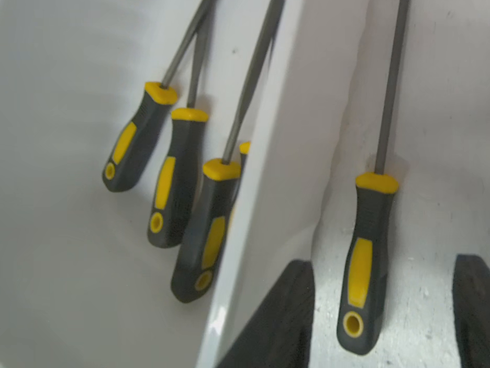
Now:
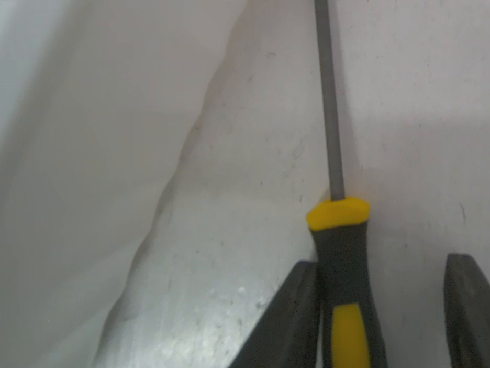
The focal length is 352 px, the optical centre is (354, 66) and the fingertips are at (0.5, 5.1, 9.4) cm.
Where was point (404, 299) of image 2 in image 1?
[435, 241]
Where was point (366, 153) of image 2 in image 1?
[411, 136]
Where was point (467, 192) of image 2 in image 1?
[485, 169]
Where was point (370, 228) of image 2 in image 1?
[405, 191]
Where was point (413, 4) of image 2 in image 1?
[447, 26]
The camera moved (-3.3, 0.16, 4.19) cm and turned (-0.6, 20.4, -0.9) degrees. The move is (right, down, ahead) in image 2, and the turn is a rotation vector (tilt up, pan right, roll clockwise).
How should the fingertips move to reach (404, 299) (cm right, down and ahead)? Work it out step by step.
In image 1: (435, 241)
Lens distortion: small
With the camera's turn undone = (435, 241) rotated by (0.6, -20.4, 0.9) degrees = (305, 234)
Shift in x = 305 - 404 = -99 px
Pixels from centre = 305 - 354 = -49 px
Depth = (focal length × move right - pixels from centre × move ahead) / shift = (352 × (-3.3) - (-49) × 4.19) / (-99) = (-1161.6 - (-205.31)) / (-99) = -956.29 / (-99) = 9.7 cm
Right of the camera ≈ 1.4 cm
Down from the camera ≈ 5.9 cm
Offset = (right, down, depth) - fingertips = (1.4, 5.9, 9.7) - (0.5, 5.1, 9.4) = (0.9, 0.8, 0.3) cm
Would closing now pinch that exact spot? yes
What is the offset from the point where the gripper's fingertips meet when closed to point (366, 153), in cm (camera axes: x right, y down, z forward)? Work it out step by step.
In image 1: (411, 136)
Lens distortion: small
With the camera's turn undone = (411, 136) rotated by (0.6, -20.4, 0.9) degrees = (283, 132)
Shift in x = 283 - 366 = -83 px
Pixels from centre = 283 - 354 = -71 px
Depth = (focal length × move right - pixels from centre × move ahead) / shift = (352 × (-3.3) - (-71) × 4.19) / (-83) = (-1161.6 - (-297.49)) / (-83) = -864.11 / (-83) = 10.4 cm
Right of the camera ≈ 0.4 cm
Down from the camera ≈ 2.4 cm
Offset = (right, down, depth) - fingertips = (0.4, 2.4, 10.4) - (0.5, 5.1, 9.4) = (-0.1, -2.7, 1.0) cm
Would closing now pinch that exact spot? no
